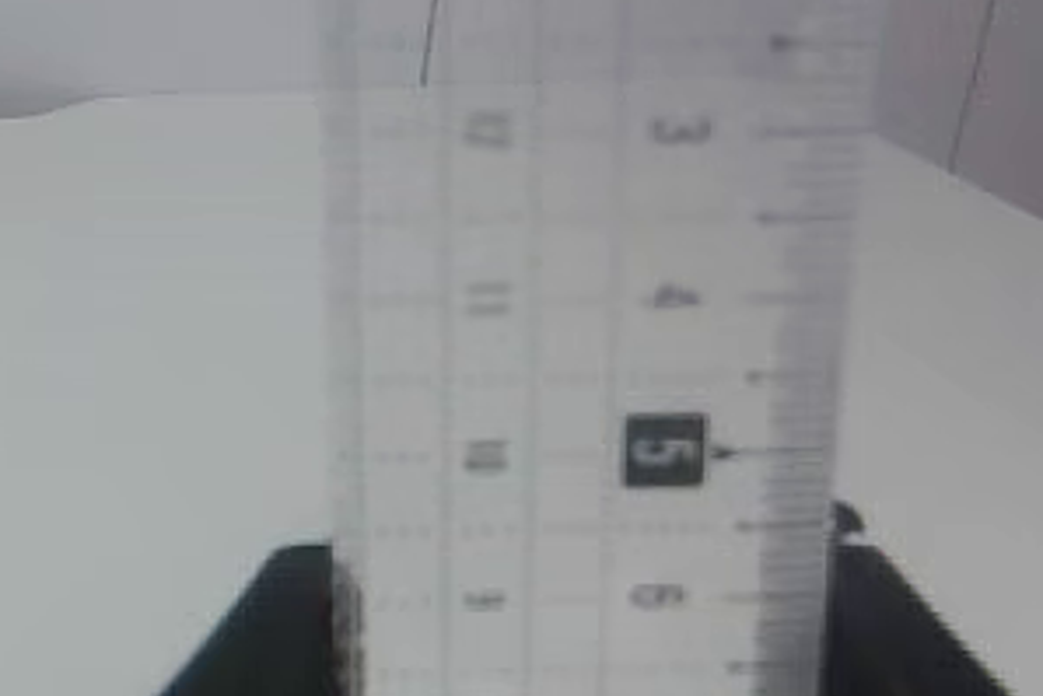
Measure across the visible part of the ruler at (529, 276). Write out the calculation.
Real size ≈ 3.1 cm
Edge pixels: (330, 276), (845, 276)
Apparent size = 845 - 330 = 515 px
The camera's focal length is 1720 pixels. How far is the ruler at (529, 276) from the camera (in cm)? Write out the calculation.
Distance from the camera = focal length * real size / apparent size = 1720 * 3.1 / 515 = 10.4 cm
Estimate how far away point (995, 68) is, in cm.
110.2
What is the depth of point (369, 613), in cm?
11.4
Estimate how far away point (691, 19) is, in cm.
9.8
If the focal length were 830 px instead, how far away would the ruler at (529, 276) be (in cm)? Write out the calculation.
Distance from the camera = focal length * real size / apparent size = 830 * 3.1 / 515 = 5.0 cm
